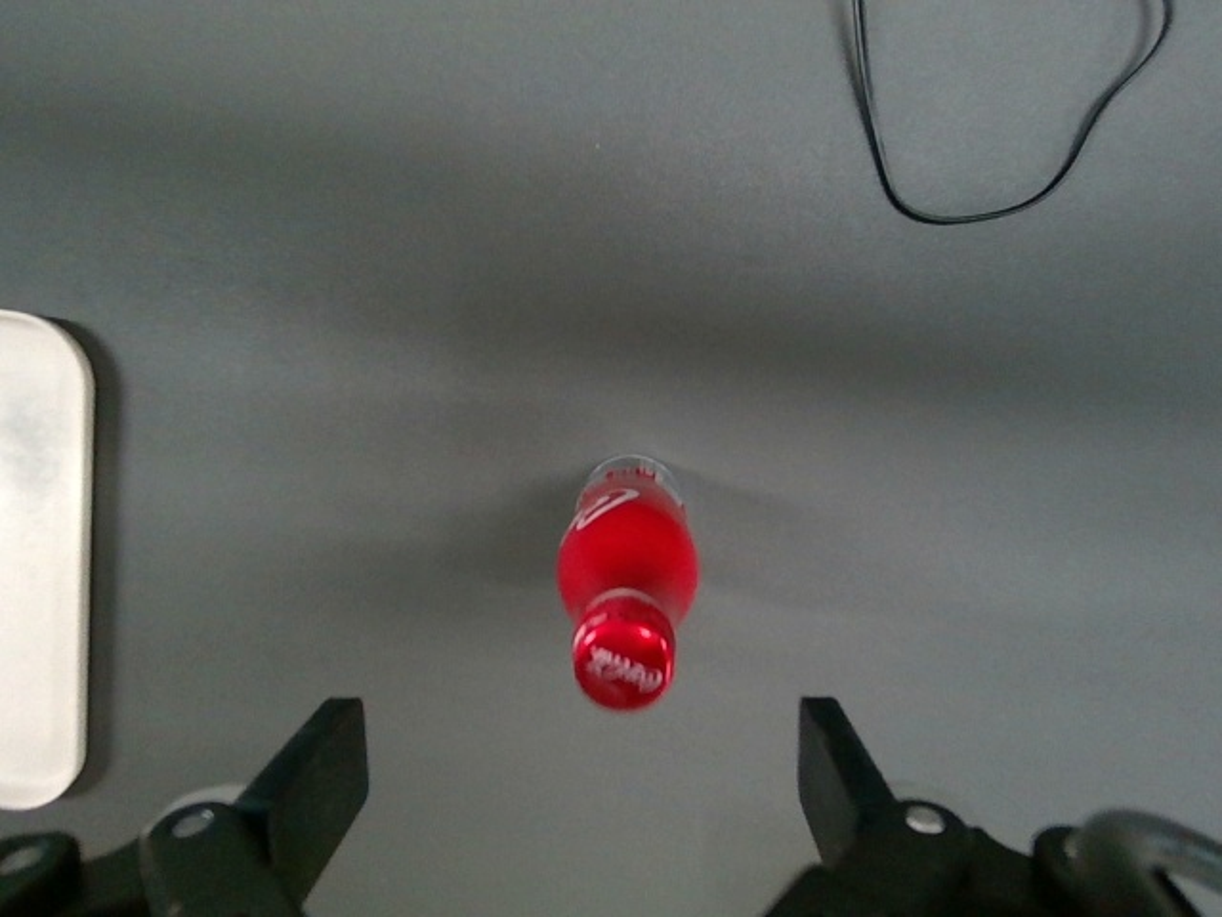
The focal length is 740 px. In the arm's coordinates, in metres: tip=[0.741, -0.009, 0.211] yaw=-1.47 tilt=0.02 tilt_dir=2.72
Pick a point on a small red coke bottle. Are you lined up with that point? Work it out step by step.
Small red coke bottle: at (631, 568)
Spot straight below the gripper: (585, 640)
Error right in the picture ≈ 0.013 m
Error up in the picture ≈ 0.008 m
Picture right, in the arm's axes = (cos(yaw), sin(yaw)) = (cos(-1.47), sin(-1.47)) = (0.101, -0.995)
Picture up, in the arm's axes = (-sin(yaw), cos(yaw)) = (0.995, 0.101)
Move = error right × picture right + error up × picture up = 0.013 × (0.101, -0.995) + 0.008 × (0.995, 0.101) = (0.009, -0.012) m
Goal = tip + move = (0.741, -0.009) + (0.009, -0.012) = (0.750, -0.021) m
Length of the move = √(0.009² + (-0.012)²) = 0.015 m
Lined up (within 0.02 m)? 0.015 < 0.02, so yes
